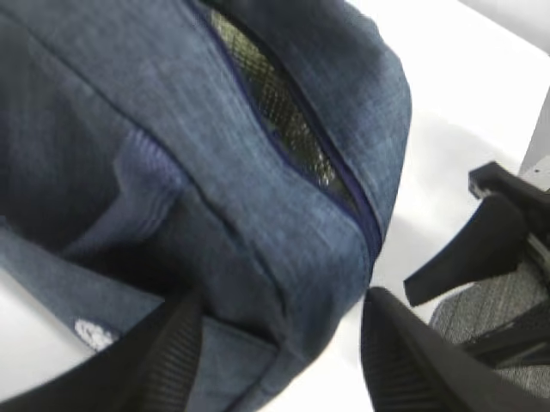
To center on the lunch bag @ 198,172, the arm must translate left.
